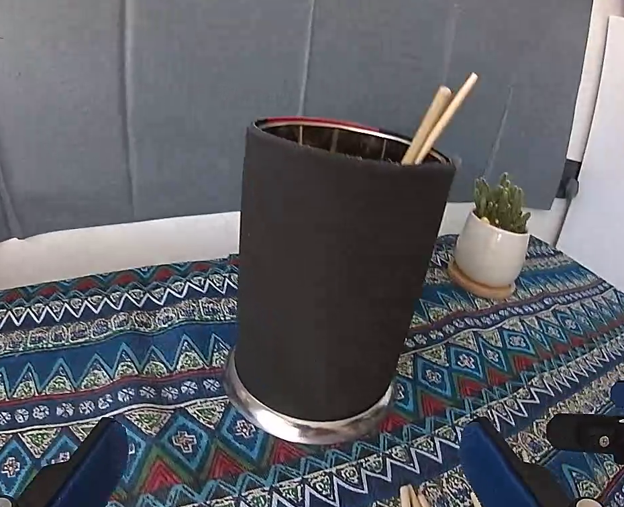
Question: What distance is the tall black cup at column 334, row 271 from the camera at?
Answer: 7.2 in

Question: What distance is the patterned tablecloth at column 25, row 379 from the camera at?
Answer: 8.8 in

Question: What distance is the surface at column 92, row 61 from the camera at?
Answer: 13.6 in

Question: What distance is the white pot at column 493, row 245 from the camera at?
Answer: 15.6 in

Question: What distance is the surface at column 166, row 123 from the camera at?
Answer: 16.3 in

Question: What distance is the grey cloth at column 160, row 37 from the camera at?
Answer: 14.4 in

